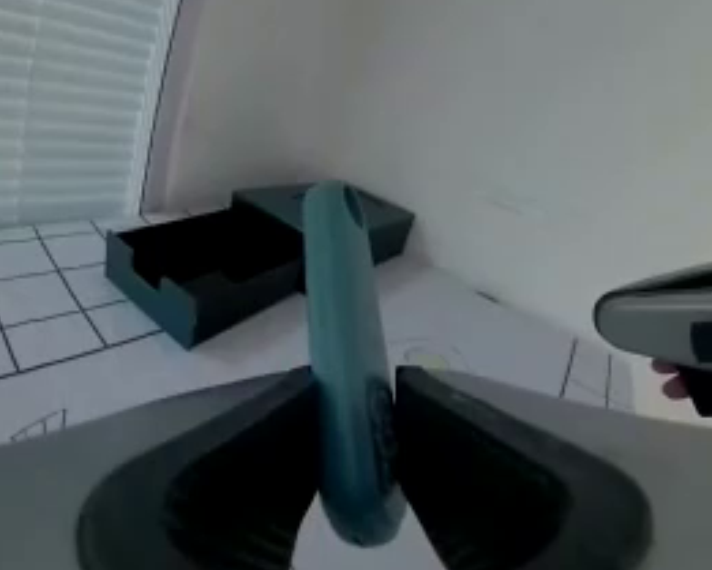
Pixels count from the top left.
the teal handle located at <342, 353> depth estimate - 111 millimetres
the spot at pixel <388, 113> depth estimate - 608 millimetres
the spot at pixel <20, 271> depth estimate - 322 millimetres
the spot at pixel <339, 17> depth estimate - 579 millimetres
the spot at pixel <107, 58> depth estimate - 383 millimetres
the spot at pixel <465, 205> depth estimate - 586 millimetres
